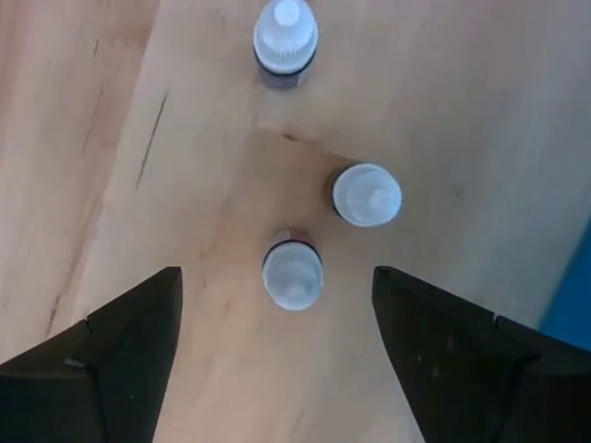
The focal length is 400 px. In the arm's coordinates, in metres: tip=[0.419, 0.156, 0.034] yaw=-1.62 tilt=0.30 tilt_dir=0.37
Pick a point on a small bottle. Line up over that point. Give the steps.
Small bottle: pixel (284, 31)
Where the gripper would land: (287, 287)
Offset right in the picture ~ -0.001 m
Offset up in the picture ~ 0.066 m
Picture right, in the arm's axes = (cos(yaw), sin(yaw)) = (cos(-1.62), sin(-1.62)) = (-0.049, -0.999)
Picture up, in the arm's axes = (-sin(yaw), cos(yaw)) = (0.999, -0.049)
Move = offset right * picture right + offset up * picture up = -0.001 * (-0.049, -0.999) + 0.066 * (0.999, -0.049) = (0.066, -0.002) m
Goal = tip + move = (0.419, 0.156) + (0.066, -0.002) = (0.485, 0.154) m
Length of the move = sqrt(0.066**2 + (-0.002)**2) = 0.066 m
Already lined up (within 0.02 m)? 0.066 >= 0.02, so no
